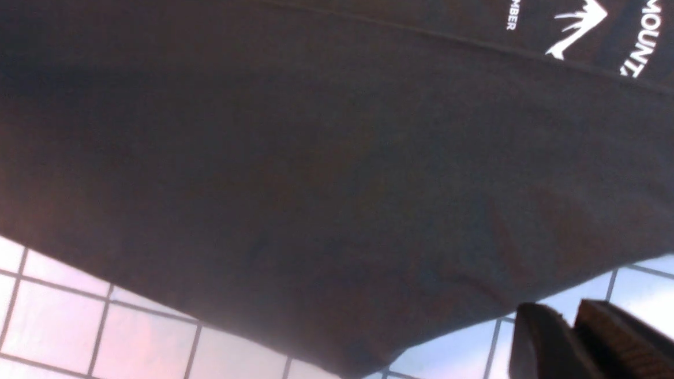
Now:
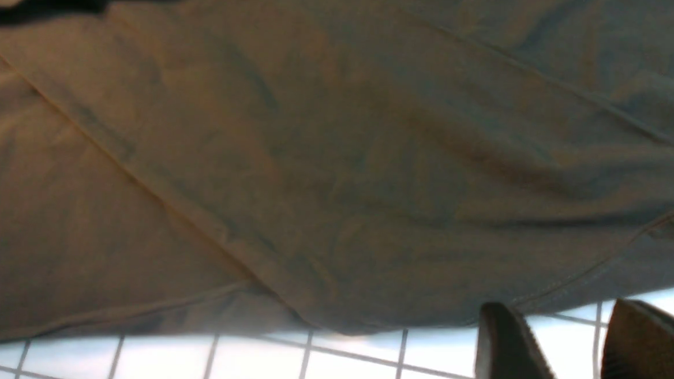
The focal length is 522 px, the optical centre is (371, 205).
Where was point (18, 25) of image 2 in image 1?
out of view
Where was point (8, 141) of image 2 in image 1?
out of view
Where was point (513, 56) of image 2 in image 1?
out of view
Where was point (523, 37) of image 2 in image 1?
out of view
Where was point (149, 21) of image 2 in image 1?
out of view
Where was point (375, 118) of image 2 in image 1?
out of view
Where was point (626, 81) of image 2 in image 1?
out of view
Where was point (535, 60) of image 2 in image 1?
out of view
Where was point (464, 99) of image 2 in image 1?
out of view
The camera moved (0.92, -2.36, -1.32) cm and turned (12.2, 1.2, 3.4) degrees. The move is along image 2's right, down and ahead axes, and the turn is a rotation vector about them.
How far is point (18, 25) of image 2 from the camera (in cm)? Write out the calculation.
Match in image 1: out of view, so can't triangulate
Depth by eye: about 31.7 cm
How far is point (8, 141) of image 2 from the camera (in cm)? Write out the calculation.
Match in image 1: out of view, so can't triangulate
Depth by eye: about 30.0 cm
